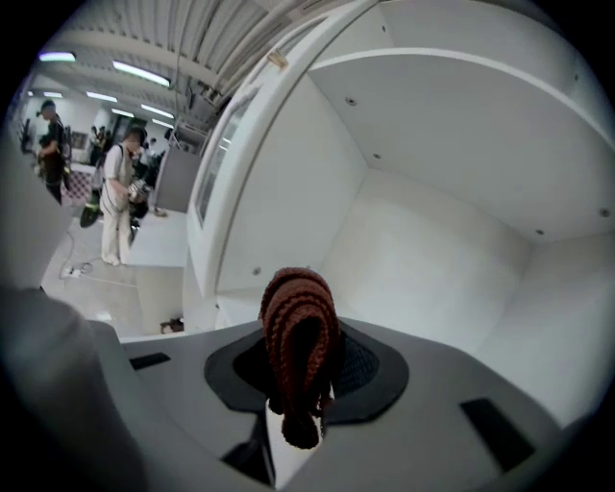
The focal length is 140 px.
- What depth would a depth sensor at the camera report for the surface at 379,255?
- Approx. 0.279 meters.
- Please estimate how far the surface at 339,254 lies from the surface at 391,195.
- Approx. 0.172 meters.
- From the camera, how far is the surface at 385,237?
- Approx. 0.274 meters.
- How far is the surface at 339,254 from where the picture was taken?
- Approx. 0.330 meters.
- Tell me the distance from the viewpoint to the surface at 203,185.
- Approx. 0.266 meters.
- Tell me the distance from the viewpoint to the surface at 372,176.
- Approx. 0.296 meters.
- how much behind the surface at 287,174 is the surface at 391,195
- Approx. 0.095 meters.
- Work out how far the surface at 385,237 is from the surface at 372,176.
- Approx. 0.143 meters.
